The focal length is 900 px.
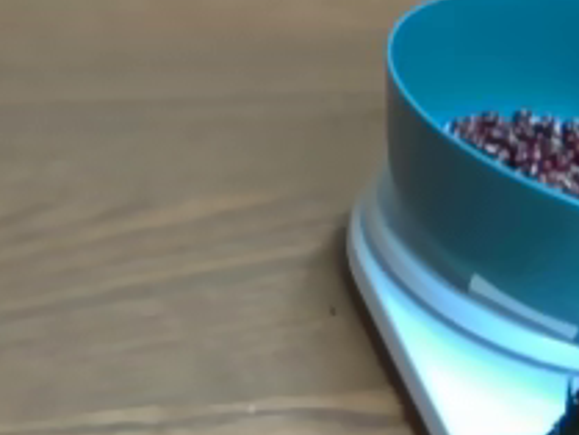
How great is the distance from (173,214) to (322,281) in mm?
73

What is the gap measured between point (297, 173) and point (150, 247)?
0.093m

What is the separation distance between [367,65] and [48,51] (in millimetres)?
191

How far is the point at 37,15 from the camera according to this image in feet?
1.789

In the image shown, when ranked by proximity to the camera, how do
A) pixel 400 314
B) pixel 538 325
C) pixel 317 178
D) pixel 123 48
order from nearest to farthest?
pixel 538 325 < pixel 400 314 < pixel 317 178 < pixel 123 48

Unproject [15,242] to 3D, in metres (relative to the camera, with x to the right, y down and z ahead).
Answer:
(-0.116, 0.011, 0.372)

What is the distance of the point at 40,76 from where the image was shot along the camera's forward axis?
48.4cm

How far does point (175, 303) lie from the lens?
359 mm

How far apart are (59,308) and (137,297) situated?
3.1cm

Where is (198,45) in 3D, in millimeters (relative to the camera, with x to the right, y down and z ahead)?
(-56, -105, 540)

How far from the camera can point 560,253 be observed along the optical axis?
0.923ft

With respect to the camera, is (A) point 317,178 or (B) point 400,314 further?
(A) point 317,178

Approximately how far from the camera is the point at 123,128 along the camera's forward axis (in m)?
0.454

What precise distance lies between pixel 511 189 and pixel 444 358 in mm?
75

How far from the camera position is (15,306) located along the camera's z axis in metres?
0.343

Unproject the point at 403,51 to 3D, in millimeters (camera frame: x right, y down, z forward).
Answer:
(43, -65, 353)

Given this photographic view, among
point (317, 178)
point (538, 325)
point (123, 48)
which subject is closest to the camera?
point (538, 325)

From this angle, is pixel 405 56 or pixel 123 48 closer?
pixel 405 56

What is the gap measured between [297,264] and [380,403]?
76 millimetres

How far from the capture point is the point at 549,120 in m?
0.410

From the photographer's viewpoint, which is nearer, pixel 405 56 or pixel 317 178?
pixel 405 56

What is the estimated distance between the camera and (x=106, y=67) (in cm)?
50.3

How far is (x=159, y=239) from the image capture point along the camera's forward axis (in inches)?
15.31
